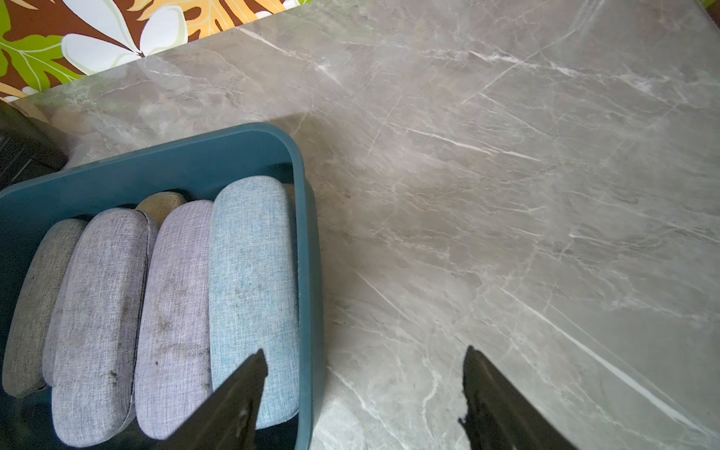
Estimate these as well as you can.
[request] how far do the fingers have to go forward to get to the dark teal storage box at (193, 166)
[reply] ~17.5 cm
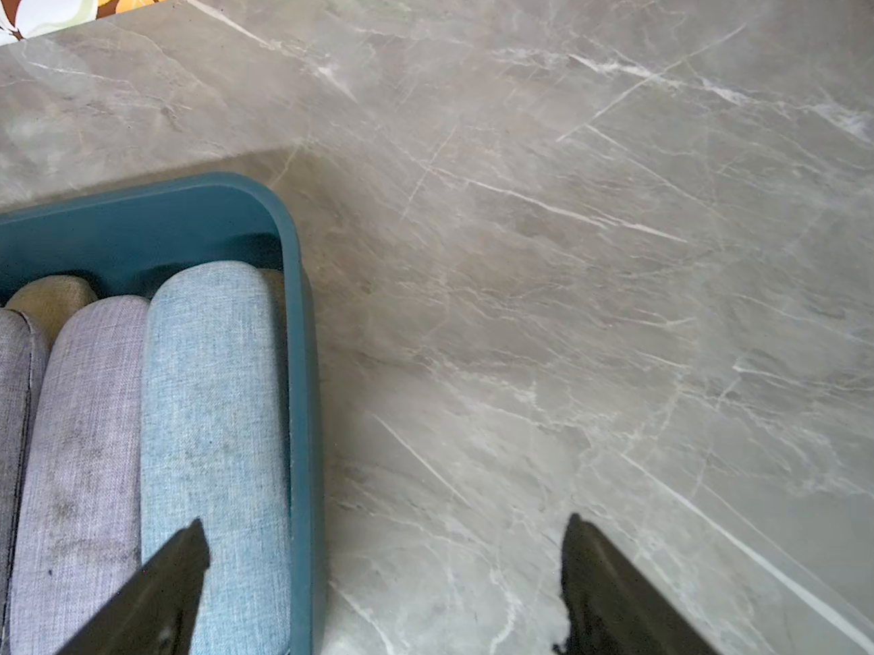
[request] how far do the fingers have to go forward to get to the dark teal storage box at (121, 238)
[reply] ~18.5 cm
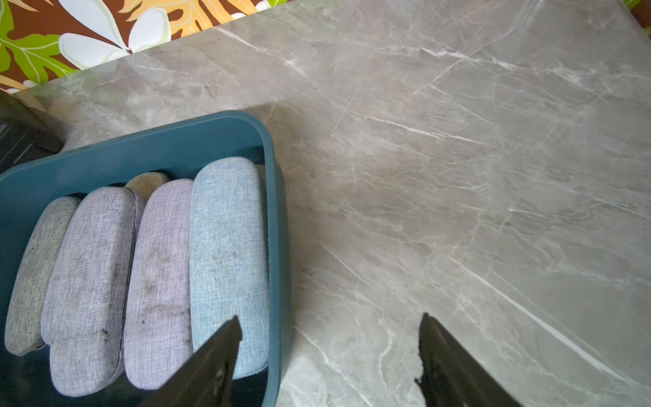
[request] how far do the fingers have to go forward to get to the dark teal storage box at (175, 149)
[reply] ~18.1 cm
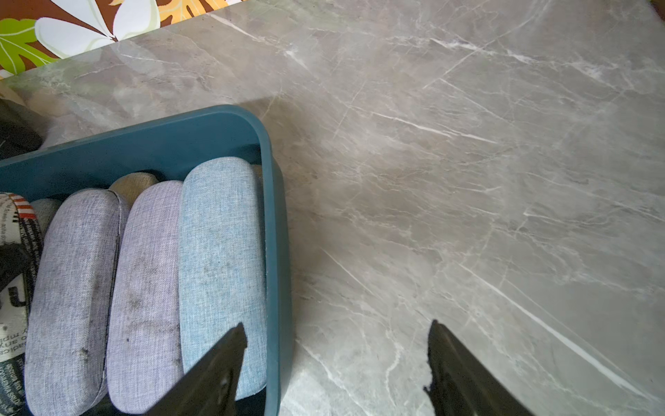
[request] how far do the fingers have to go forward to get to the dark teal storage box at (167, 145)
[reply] ~16.4 cm
